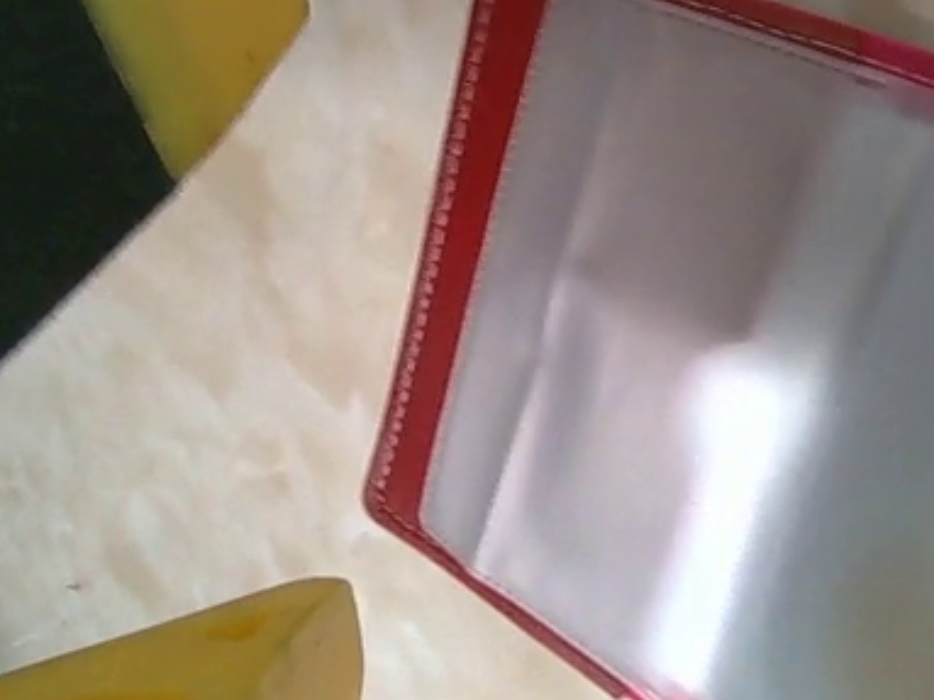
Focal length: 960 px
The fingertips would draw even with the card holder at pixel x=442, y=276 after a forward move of 8 cm.
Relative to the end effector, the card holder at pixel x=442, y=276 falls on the left.
